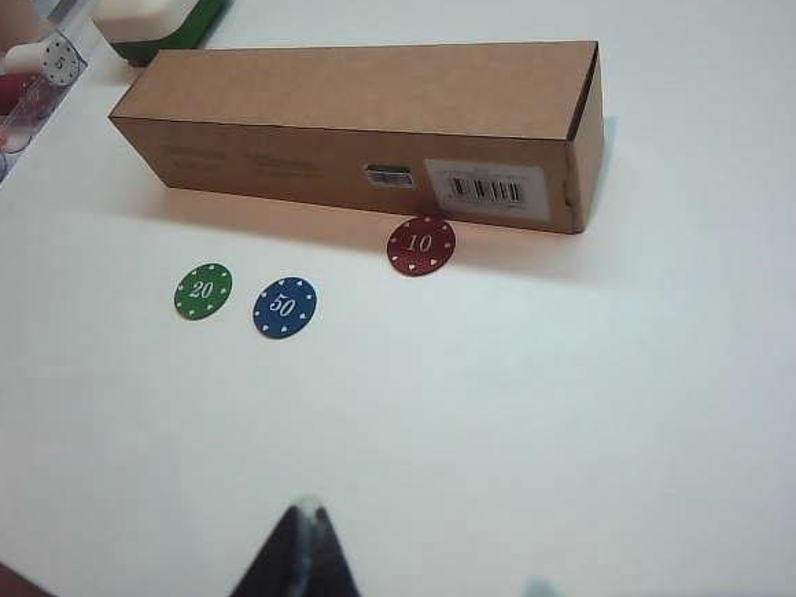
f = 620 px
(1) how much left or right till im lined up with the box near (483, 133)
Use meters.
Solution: 0.059 meters to the right.
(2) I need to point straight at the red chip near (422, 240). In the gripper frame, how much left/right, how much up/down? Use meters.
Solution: 0.036 meters to the right, 0.088 meters down.
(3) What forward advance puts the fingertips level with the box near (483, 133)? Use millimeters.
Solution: Approx. 215 millimeters.
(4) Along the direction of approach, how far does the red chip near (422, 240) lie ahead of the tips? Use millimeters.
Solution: Approx. 242 millimeters.
